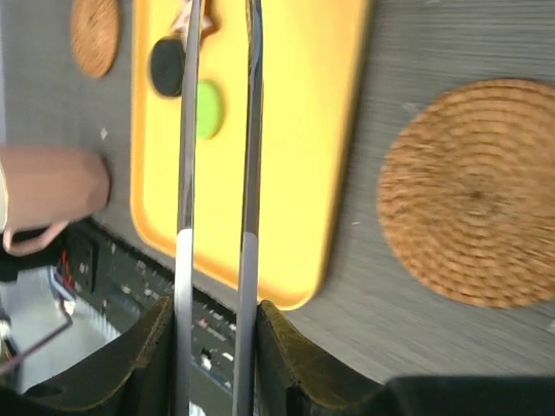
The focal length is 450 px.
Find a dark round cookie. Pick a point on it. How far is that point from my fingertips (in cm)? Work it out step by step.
Where the fingertips would meet: at (213, 306), depth ≈ 14.9 cm
Dark round cookie: at (169, 53), depth ≈ 34.6 cm
Ahead = object depth - fingertip depth = 34.6 - 14.9 = 19.7 cm
Right of the fingertips ≈ -3.9 cm
Down from the fingertips ≈ -17.3 cm
Straight-line distance = √(ahead² + right² + down²) = √(19.7² + (-3.9)² + (-17.3)²) = 26.5 cm
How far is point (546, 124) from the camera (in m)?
0.185
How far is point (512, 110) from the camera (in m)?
0.193
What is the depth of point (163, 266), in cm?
43.2
